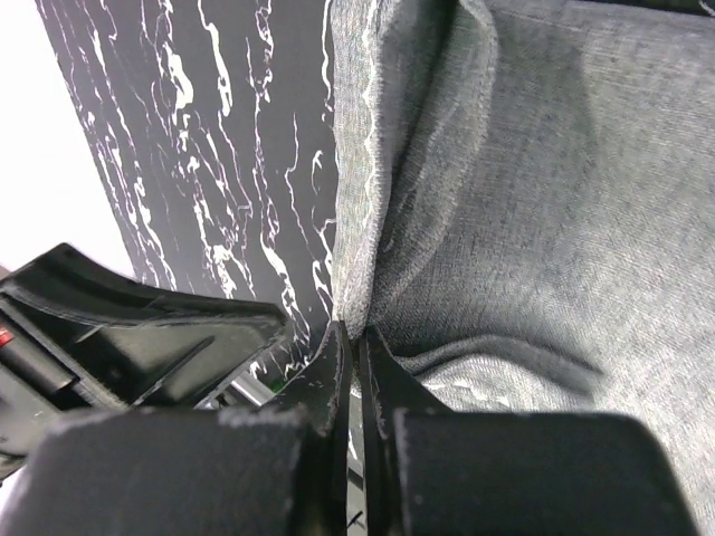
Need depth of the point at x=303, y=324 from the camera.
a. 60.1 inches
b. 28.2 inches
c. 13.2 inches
c.
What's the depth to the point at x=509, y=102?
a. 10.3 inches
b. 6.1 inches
b.
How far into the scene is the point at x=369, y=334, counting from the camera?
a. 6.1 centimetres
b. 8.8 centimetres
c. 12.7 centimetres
c.
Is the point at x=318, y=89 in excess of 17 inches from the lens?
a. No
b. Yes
a.
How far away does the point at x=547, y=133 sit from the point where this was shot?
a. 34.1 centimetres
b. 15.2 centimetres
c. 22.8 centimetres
b.
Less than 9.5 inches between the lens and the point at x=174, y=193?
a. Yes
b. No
b.
